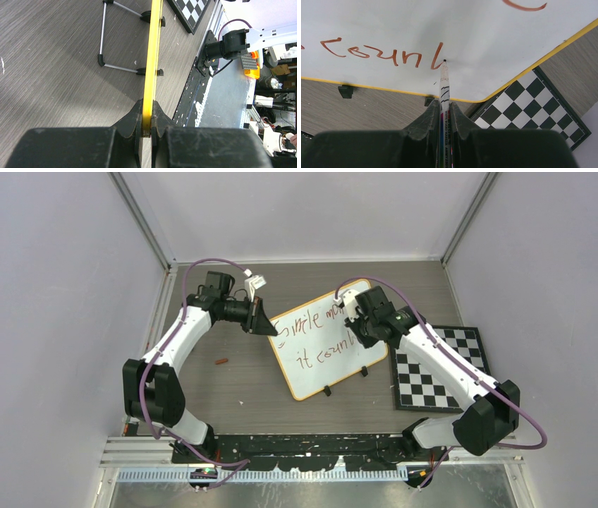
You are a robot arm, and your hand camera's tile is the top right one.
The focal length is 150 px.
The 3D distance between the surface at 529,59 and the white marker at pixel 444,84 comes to 3.9 inches.
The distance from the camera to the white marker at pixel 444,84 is 5.9 inches.
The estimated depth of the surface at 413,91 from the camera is 10.5 inches.
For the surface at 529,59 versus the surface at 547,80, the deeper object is the surface at 547,80.
